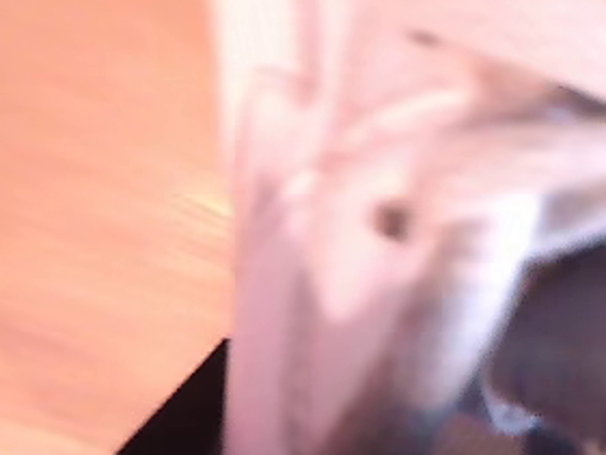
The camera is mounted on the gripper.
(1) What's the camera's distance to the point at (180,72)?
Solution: Roughly 20.5 cm
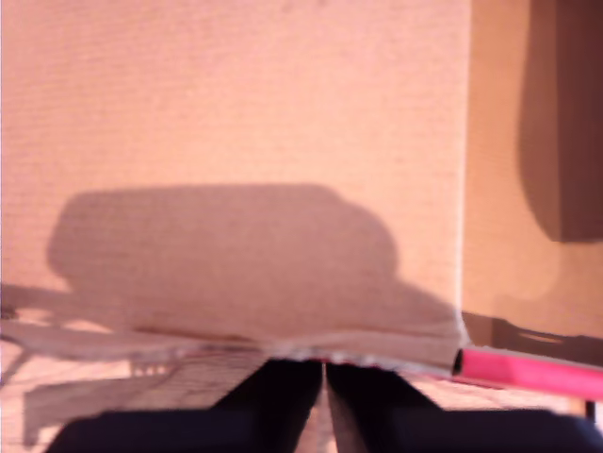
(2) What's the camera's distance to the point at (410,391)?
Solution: Roughly 8.4 cm
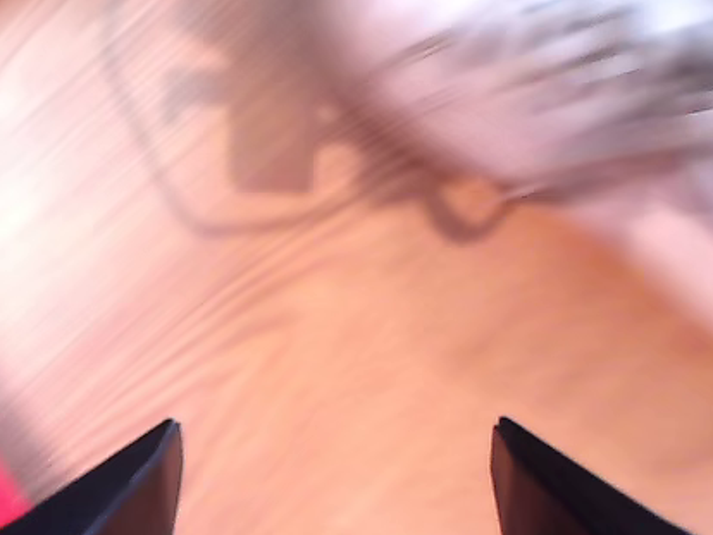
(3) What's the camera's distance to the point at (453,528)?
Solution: Roughly 31.3 cm
